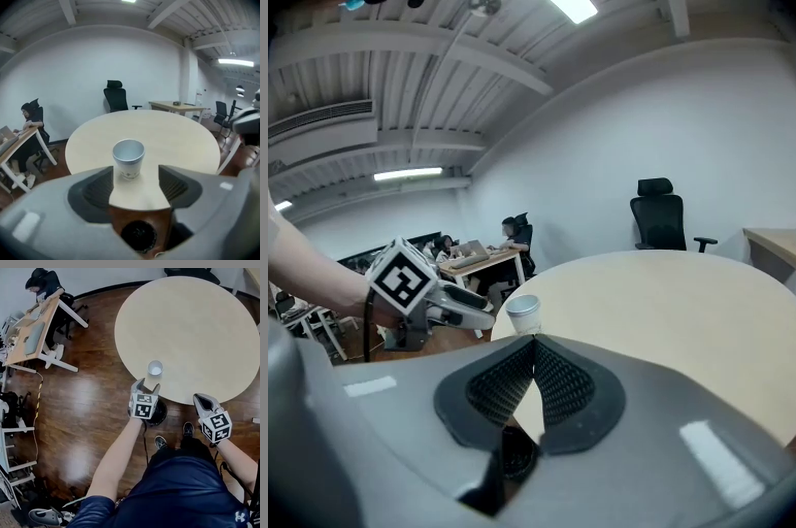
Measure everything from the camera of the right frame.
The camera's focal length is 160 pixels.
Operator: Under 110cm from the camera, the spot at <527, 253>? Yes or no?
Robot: No
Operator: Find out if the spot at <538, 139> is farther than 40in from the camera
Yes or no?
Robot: Yes
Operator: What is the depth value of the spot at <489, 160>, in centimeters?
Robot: About 237.7cm
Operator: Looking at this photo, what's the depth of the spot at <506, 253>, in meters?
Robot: About 1.542m
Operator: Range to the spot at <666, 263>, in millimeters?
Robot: About 509mm
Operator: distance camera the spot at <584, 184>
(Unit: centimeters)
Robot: About 151.9cm
